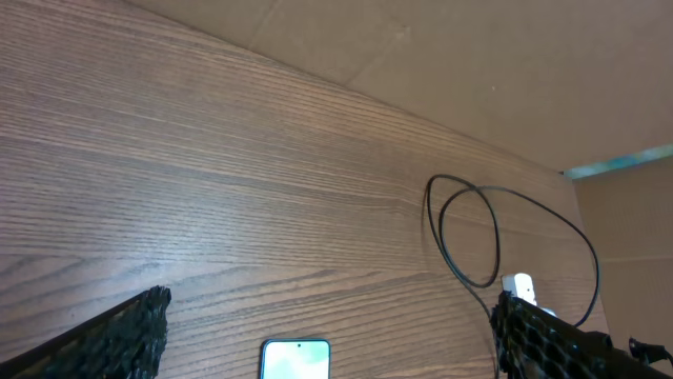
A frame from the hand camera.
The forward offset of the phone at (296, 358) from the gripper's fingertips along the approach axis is 16 cm.
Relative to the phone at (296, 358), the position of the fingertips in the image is higher.
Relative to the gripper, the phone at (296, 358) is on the left.
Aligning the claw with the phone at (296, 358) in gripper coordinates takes 4 cm left and 23 cm down.
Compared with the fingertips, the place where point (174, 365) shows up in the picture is lower.
